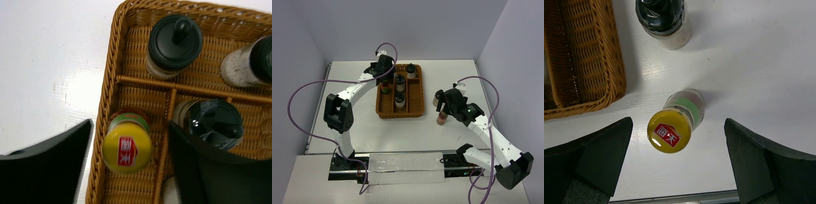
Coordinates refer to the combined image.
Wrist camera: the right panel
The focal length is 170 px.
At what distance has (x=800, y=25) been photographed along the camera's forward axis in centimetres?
26.4

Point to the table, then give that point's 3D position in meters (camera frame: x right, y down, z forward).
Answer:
(757, 63), at (0.132, -0.065, 0.281)

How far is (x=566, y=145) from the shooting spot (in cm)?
8.8

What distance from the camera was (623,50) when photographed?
1.026ft

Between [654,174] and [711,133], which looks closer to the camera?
[711,133]

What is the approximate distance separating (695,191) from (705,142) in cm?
10.4

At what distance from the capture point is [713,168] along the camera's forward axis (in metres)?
0.32

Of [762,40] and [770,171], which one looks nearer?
[770,171]

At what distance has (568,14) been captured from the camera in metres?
0.31

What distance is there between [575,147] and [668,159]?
0.26 metres

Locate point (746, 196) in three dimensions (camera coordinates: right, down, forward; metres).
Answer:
(0.039, 0.055, 0.097)

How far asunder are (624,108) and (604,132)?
22.6cm

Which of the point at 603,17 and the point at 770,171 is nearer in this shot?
the point at 770,171

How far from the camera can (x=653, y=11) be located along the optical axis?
0.595 feet

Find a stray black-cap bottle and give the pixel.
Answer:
(663, 18)

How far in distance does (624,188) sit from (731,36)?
359mm

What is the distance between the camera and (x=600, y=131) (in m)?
0.11

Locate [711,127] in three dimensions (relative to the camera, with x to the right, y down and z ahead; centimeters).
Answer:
(5.7, 4.7, 30.6)

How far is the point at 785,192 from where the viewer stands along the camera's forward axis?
0.06m
